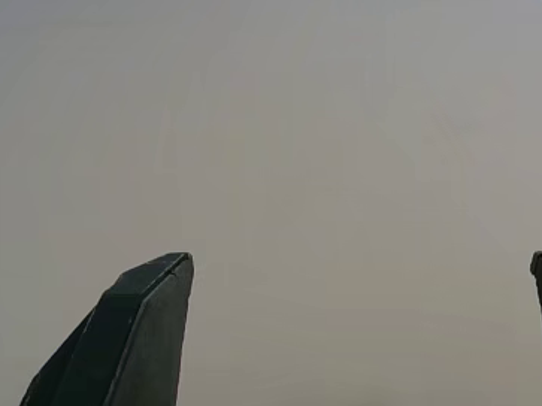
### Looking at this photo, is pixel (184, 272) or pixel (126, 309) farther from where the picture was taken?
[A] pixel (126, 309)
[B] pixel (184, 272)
[B] pixel (184, 272)

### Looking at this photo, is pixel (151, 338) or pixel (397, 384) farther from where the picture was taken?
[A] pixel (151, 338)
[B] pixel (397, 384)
[B] pixel (397, 384)

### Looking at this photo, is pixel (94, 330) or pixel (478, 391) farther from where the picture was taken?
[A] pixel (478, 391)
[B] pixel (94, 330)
[A] pixel (478, 391)

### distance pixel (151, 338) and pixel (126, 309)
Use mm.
7 millimetres

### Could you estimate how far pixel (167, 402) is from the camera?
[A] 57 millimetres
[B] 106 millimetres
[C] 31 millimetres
[B] 106 millimetres

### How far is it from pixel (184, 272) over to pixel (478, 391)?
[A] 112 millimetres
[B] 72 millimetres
[A] 112 millimetres

